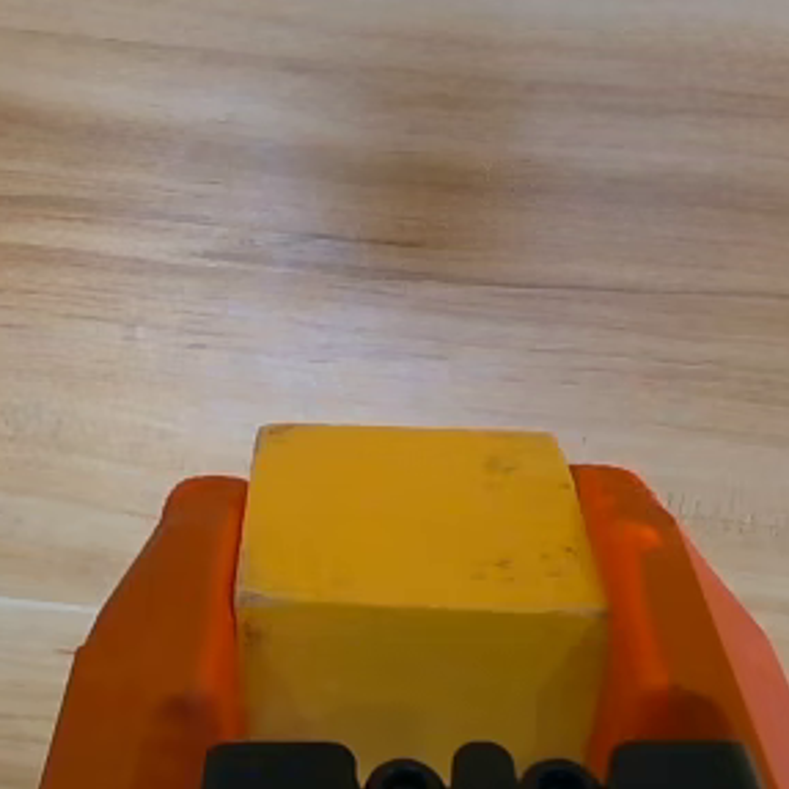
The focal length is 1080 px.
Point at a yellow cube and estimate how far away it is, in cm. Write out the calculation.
Pixel: (419, 578)
Edge pixels: (237, 602), (603, 602)
Span in the image = 603 - 237 = 366 px
Actual span ≈ 4.0 cm
Depth = focal length × actual span / span in the image = 1080 × 4.0 / 366 = 11.8 cm
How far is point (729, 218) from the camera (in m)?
0.23
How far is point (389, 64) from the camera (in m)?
0.22
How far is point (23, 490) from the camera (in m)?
0.27
